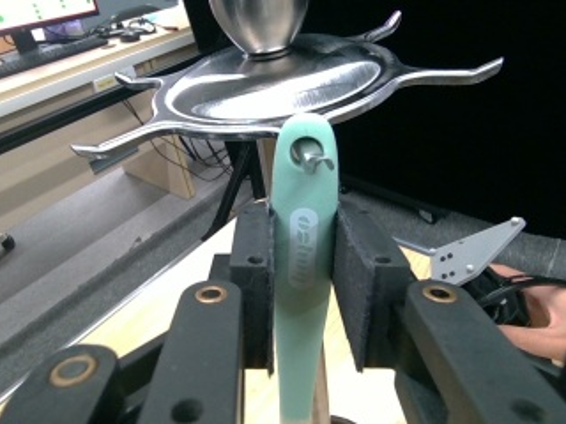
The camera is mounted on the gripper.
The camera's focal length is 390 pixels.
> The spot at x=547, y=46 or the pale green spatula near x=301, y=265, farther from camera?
the spot at x=547, y=46
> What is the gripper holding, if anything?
It is holding a pale green utensil handle with a hole near its end.
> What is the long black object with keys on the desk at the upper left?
A computer keyboard
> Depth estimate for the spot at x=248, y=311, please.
8 cm
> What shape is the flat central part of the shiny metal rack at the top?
Round, like a disc
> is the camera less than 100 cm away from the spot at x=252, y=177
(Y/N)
N
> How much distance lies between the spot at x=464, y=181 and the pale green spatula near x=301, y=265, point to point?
142 cm
